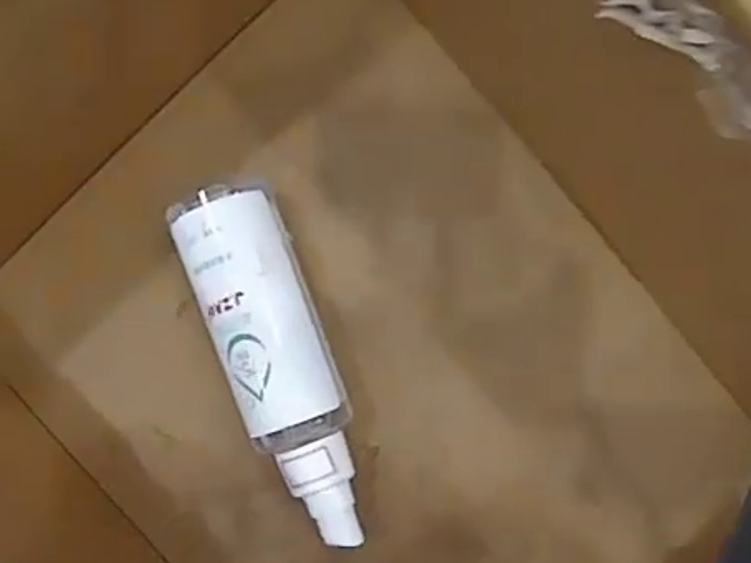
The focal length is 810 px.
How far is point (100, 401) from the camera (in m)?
0.316
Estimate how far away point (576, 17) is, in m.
0.188
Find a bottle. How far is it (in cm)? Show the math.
Location: (265, 340)
Edges: (212, 190), (351, 548)
Span in pixels = sqrt((351 - 212)^2 + (548 - 190)^2) = 384 px
True span: about 13.6 cm
Depth = focal length * true span / span in pixels = 810 * 13.6 / 384 = 28.7 cm
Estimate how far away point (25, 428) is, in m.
0.304
